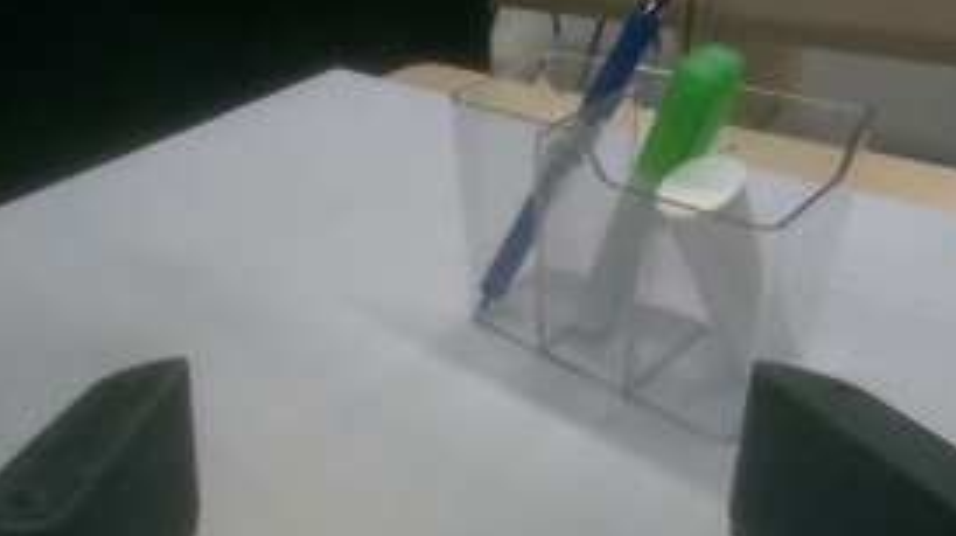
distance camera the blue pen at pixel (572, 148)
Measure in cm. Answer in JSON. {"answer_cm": 24.7}
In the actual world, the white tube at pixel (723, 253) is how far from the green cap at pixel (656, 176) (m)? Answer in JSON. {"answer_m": 0.041}
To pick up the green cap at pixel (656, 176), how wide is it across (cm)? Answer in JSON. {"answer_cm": 1.9}
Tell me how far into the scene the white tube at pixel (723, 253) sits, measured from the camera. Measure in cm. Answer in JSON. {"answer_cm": 22.4}
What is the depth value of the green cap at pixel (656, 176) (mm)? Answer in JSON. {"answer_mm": 251}
